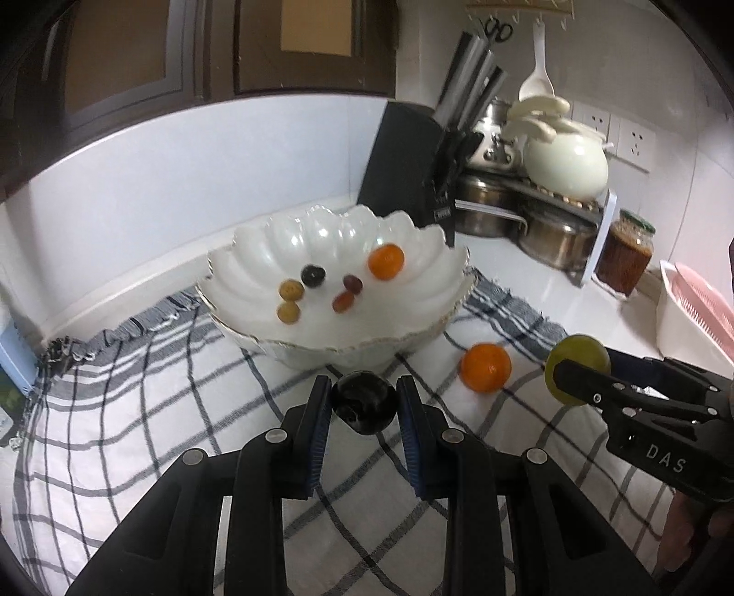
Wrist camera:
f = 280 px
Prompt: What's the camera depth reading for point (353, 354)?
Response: 18.9 centimetres from the camera.

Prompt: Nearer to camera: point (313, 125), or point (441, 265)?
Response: Point (441, 265) is closer to the camera.

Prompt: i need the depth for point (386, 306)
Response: I'd estimate 31.2 centimetres.

